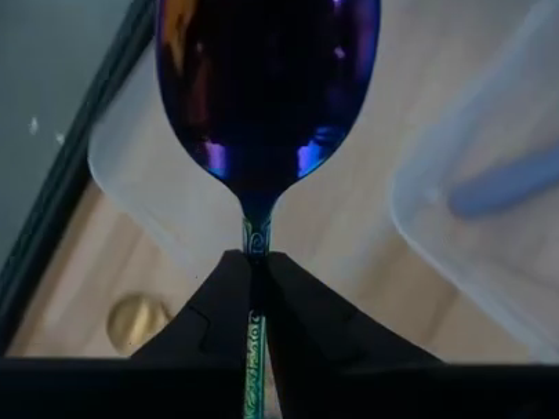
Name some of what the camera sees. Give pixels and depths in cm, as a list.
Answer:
- iridescent purple-blue spoon [269, 59]: 9.3 cm

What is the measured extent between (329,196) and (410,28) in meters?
0.105

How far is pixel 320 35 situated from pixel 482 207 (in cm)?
16.1

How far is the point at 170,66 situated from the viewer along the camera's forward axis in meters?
0.094

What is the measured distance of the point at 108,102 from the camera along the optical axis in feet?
1.021

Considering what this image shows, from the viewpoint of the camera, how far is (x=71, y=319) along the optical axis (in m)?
0.301

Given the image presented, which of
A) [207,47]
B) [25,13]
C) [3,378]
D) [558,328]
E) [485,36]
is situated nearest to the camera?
[3,378]

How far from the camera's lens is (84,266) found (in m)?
0.307

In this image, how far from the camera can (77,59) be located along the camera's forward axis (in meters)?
1.588

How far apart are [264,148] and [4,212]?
1.773 metres

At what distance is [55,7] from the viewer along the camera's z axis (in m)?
1.697

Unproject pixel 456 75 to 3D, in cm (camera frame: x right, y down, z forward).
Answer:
(9.1, -7.1, 24.5)

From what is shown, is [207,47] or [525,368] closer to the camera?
[525,368]

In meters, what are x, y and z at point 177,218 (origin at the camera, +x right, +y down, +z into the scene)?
(-0.068, 0.006, 0.288)

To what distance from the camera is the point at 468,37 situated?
24.6 cm

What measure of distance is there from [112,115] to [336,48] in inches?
10.24

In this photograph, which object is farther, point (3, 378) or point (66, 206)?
point (66, 206)

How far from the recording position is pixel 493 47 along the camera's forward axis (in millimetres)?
241
